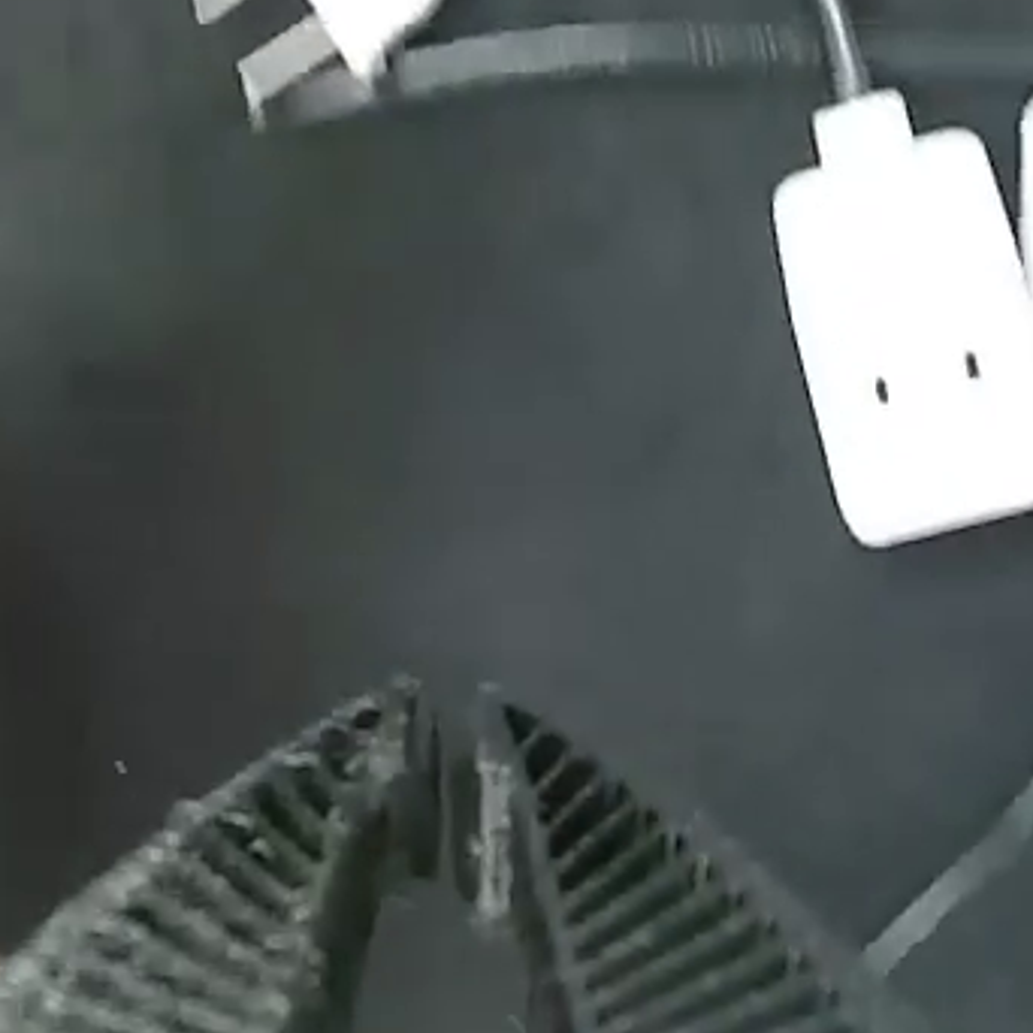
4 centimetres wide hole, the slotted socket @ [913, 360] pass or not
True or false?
true
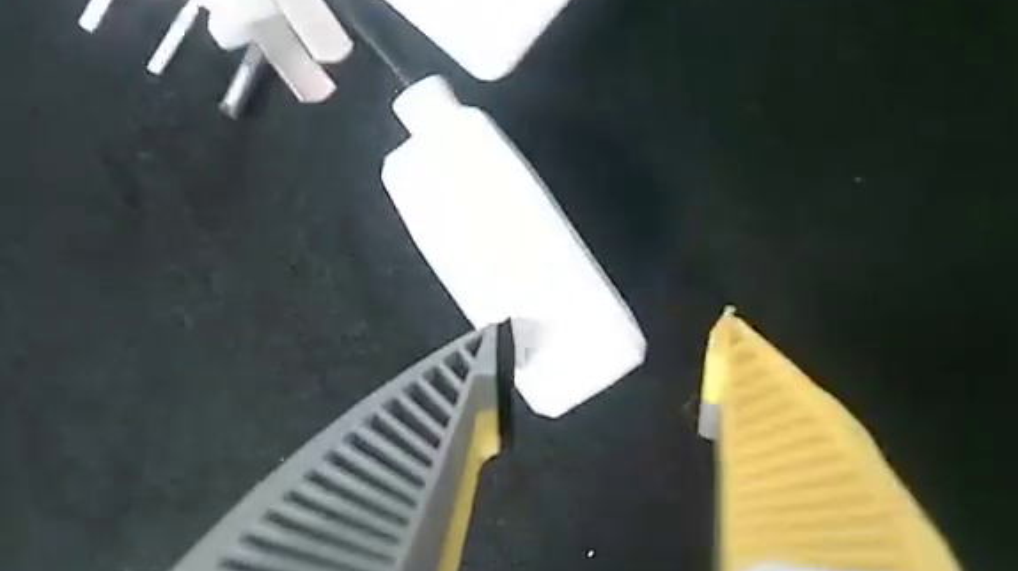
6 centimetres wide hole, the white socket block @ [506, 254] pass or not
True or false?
true
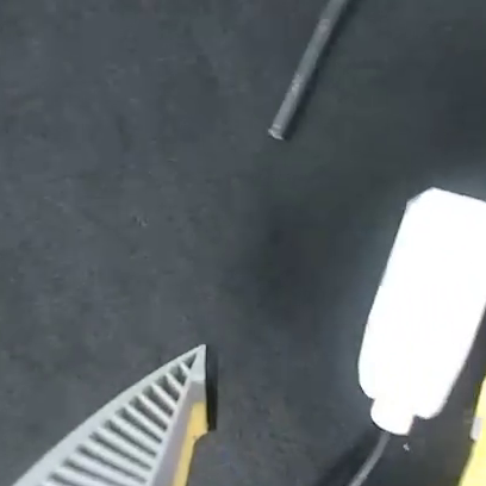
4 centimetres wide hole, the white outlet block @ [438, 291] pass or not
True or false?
true
